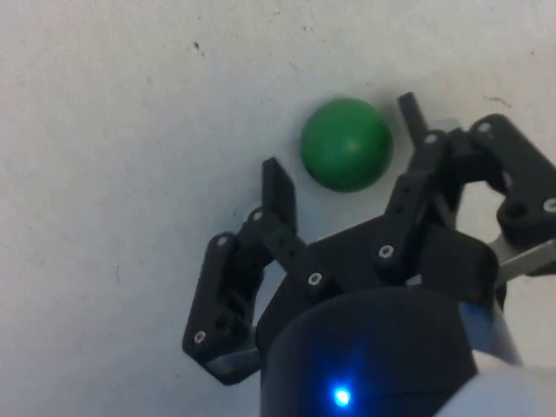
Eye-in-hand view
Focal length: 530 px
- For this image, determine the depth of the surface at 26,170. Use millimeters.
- 272 millimeters
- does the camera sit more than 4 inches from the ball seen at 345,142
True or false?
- true
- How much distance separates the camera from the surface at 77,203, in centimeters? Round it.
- 29 centimeters
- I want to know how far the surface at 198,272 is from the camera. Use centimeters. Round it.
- 32 centimeters
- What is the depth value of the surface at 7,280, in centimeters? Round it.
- 32 centimeters
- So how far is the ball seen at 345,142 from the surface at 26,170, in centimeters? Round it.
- 16 centimeters
